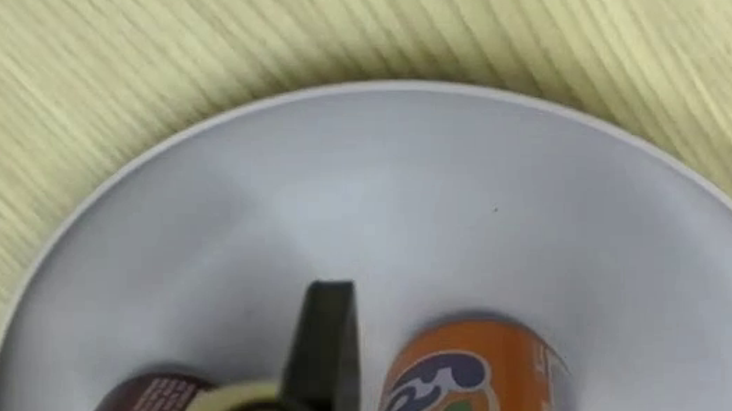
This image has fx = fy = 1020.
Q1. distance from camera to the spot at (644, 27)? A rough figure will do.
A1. about 261 millimetres

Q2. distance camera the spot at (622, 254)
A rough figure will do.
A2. about 280 millimetres

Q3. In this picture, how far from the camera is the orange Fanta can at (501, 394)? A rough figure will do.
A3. about 247 millimetres

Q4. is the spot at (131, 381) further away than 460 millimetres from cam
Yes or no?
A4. no

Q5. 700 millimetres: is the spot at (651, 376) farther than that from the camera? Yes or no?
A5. no

